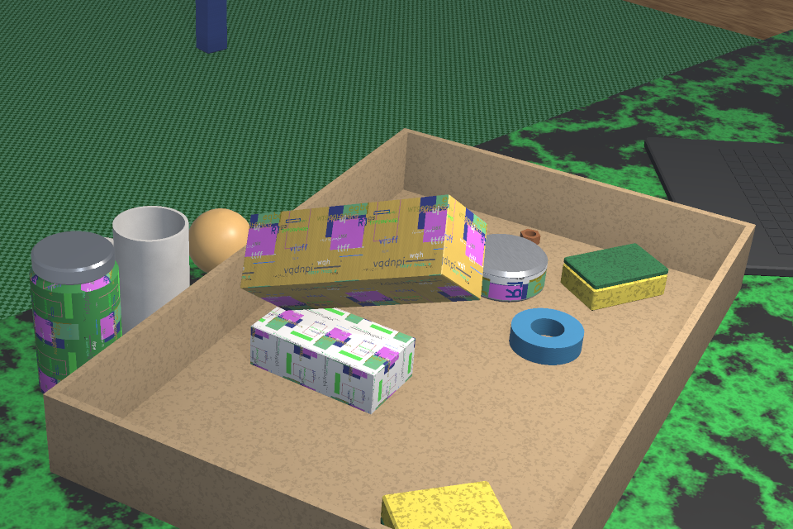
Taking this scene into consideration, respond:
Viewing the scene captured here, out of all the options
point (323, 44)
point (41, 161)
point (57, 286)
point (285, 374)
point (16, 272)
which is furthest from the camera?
point (323, 44)

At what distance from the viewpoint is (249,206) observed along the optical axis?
8.954ft

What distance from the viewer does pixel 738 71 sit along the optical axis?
1870 mm

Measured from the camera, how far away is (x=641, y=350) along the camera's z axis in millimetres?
1202

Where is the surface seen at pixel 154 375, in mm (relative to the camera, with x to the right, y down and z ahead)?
(-207, 95, 1084)

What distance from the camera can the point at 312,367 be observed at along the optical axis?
1099 mm

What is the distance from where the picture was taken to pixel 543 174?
1.364 meters

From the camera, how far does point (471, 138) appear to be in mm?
3110

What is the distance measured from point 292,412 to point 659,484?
1.021ft

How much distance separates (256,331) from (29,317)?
230mm

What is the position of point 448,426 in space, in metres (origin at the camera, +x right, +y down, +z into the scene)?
(0.045, 0.138, 1.079)

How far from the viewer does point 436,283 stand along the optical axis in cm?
101.1

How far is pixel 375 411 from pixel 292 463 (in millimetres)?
100

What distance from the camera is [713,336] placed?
123.6 centimetres

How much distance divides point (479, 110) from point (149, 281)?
2.224 m

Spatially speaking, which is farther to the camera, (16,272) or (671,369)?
(16,272)

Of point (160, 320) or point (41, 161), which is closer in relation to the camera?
point (160, 320)
